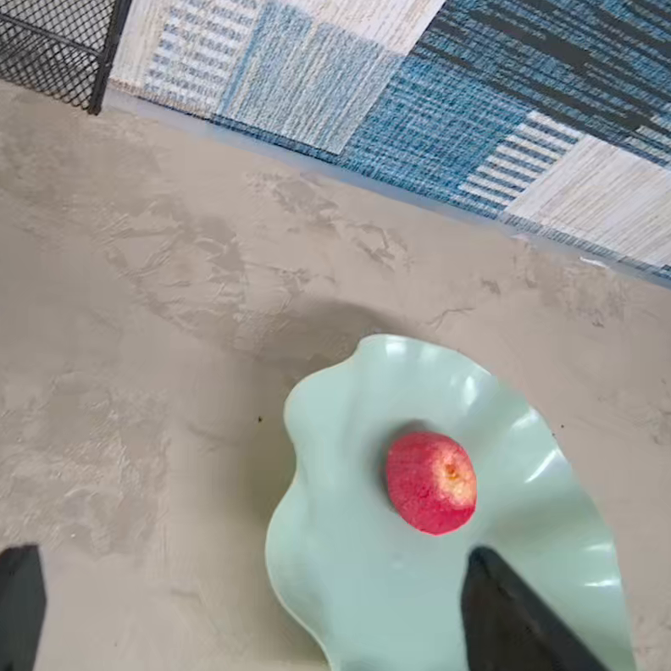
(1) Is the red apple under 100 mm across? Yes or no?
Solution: Yes
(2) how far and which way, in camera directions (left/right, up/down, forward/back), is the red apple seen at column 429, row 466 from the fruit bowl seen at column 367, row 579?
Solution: 39 mm to the right, 59 mm up, 9 mm forward
